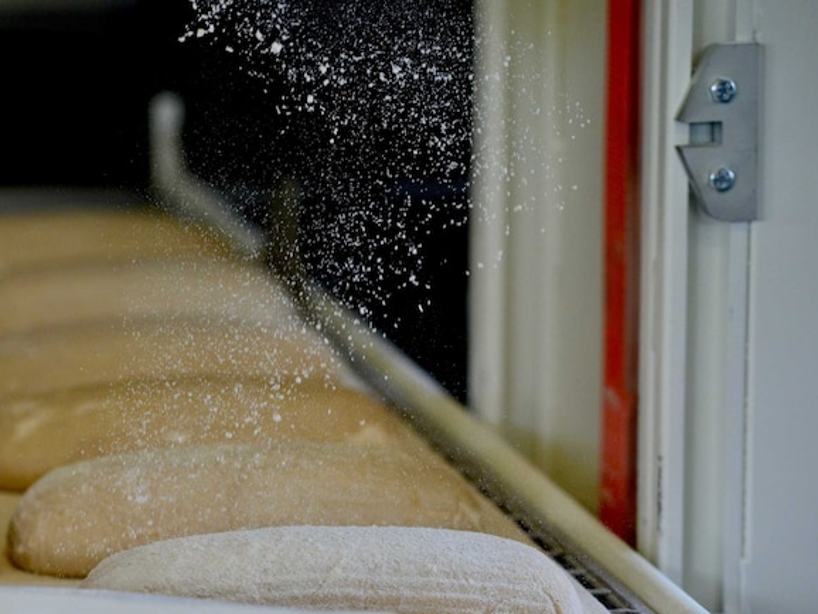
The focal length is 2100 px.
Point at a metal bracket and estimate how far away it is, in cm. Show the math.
Pixel: (723, 130)
Edges: (722, 219), (725, 44)
Span in the image = sqrt((725 - 722)**2 + (219 - 44)**2) = 175 px
Actual span ~ 10.6 cm
Depth = focal length * actual span / span in the image = 2100 * 10.6 / 175 = 127.2 cm
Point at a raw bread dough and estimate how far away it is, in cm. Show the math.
Pixel: (232, 497)
Edges: (12, 518), (487, 501)
Span in the image = sqrt((487 - 12)**2 + (518 - 501)**2) = 475 px
Actual span ~ 28.0 cm
Depth = focal length * actual span / span in the image = 2100 * 28.0 / 475 = 123.8 cm
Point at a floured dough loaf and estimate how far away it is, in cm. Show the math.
Pixel: (371, 577)
Edges: (104, 560), (579, 603)
Span in the image = sqrt((579 - 104)**2 + (603 - 560)**2) = 477 px
Actual span ~ 26.2 cm
Depth = focal length * actual span / span in the image = 2100 * 26.2 / 477 = 115.3 cm
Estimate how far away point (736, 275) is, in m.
1.292
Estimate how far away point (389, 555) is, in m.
1.154
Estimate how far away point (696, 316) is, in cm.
130.0
